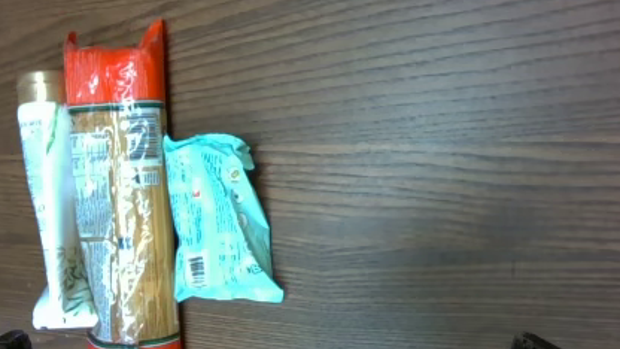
Operator: If the white printed tube located at (66, 310) is pushed straight away from the packet located at (224, 264), which way does the white printed tube located at (66, 310) slide in the image, left or right?
Robot: left
Operator: Which way would a fan aimed from the packet located at (224, 264) at the white printed tube located at (66, 310) push the air, right or left as seen by the camera?
Robot: left
